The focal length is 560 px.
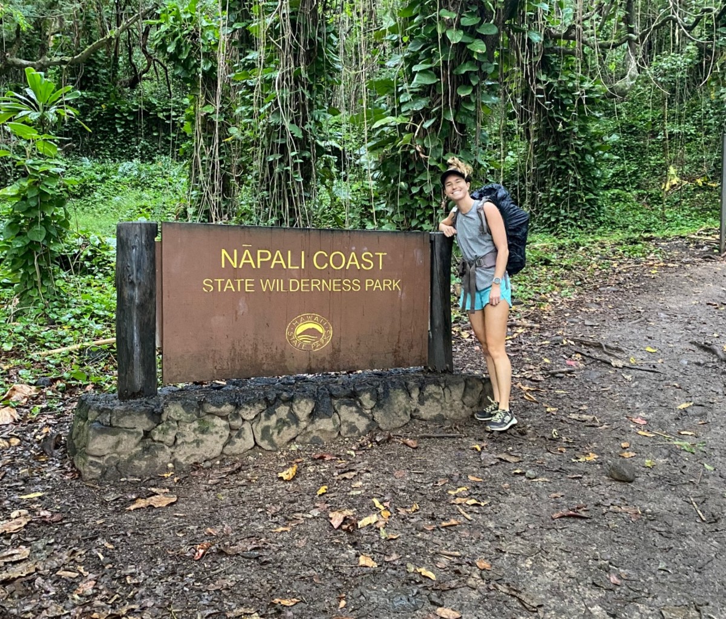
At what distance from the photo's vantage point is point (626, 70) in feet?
32.1

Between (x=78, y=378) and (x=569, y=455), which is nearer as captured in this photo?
(x=569, y=455)

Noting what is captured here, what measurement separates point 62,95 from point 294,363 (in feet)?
14.5

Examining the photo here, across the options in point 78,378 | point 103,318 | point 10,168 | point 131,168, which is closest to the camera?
point 78,378

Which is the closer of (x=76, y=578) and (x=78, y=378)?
(x=76, y=578)

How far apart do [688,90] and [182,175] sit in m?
11.6

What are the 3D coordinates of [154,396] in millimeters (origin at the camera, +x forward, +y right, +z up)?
(3242, -1207, -503)

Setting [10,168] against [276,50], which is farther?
[10,168]

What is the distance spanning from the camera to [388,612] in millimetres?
2139

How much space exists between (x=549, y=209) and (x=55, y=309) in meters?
9.65

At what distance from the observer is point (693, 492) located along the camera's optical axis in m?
3.02

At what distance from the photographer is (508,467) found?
326cm

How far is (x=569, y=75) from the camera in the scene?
1059cm

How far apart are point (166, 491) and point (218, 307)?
1053 mm

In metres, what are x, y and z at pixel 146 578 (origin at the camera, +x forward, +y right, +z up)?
(2.33, -0.90, -1.12)

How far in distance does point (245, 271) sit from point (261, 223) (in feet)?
7.29

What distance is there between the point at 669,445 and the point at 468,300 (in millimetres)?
1567

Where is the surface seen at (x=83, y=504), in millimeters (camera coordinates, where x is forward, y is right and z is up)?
(2848, -1424, -993)

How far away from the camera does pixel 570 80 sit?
10.6 meters

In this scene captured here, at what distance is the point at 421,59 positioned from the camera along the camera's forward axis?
4.89 m

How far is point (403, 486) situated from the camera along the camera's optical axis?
3039mm

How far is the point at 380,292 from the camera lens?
3.71m

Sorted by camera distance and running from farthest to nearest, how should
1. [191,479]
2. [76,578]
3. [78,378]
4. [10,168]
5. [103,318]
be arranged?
[10,168], [103,318], [78,378], [191,479], [76,578]
